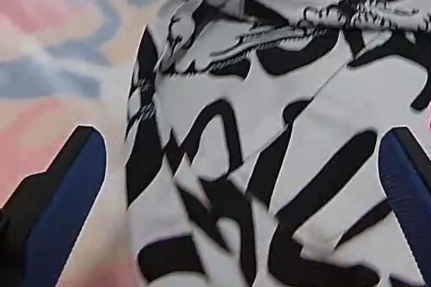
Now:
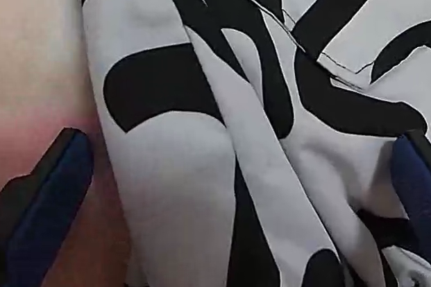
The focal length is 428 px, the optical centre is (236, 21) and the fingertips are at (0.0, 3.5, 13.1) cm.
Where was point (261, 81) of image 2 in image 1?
[239, 254]
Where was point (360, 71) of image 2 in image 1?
[328, 241]
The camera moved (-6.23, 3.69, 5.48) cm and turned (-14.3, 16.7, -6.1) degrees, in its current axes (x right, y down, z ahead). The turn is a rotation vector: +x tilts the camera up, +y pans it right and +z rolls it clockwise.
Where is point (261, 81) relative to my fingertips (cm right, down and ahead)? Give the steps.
In image 1: (239, 254)
Lens distortion: significant, but it mostly cancels in the depth
With the camera's turn undone = (239, 254) rotated by (14.3, -16.7, 6.1) degrees = (98, 129)
Disparity in x = 98 - 261 = -163 px
Pixels from centre = 98 - 236 = -138 px
Depth = (focal length * move right - pixels from centre * move ahead) / disparity = (428 * (-6.23) - (-138) * 5.48) / (-163) = (-2666.44 - (-756.24)) / (-163) = -1910.2 / (-163) = 11.7 cm
Right of the camera = (x - centre x) * depth / focal length = (261 - 236) * 11.7 / 428 = 0.7 cm
Down from the camera = (y - centre y) * depth / focal length = (81 - 21) * 11.7 / 428 = 1.6 cm
Offset = (right, down, depth) - fingertips = (0.7, 1.6, 11.7) - (0.0, 3.5, 13.1) = (0.7, -1.9, -1.4) cm
Between the fingers? no
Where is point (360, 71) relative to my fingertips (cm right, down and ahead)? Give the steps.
In image 1: (328, 241)
Lens distortion: significant, but it mostly cancels in the depth
With the camera's turn undone = (328, 241) rotated by (14.3, -16.7, 6.1) degrees = (183, 118)
Disparity in x = 183 - 360 = -177 px
Pixels from centre = 183 - 236 = -53 px
Depth = (focal length * move right - pixels from centre * move ahead) / disparity = (428 * (-6.23) - (-53) * 5.48) / (-177) = (-2666.44 - (-290.44)) / (-177) = -2376 / (-177) = 13.4 cm
Right of the camera = (x - centre x) * depth / focal length = (360 - 236) * 13.4 / 428 = 3.9 cm
Down from the camera = (y - centre y) * depth / focal length = (71 - 21) * 13.4 / 428 = 1.6 cm
Offset = (right, down, depth) - fingertips = (3.9, 1.6, 13.4) - (0.0, 3.5, 13.1) = (3.9, -1.9, 0.3) cm
Between the fingers? maybe
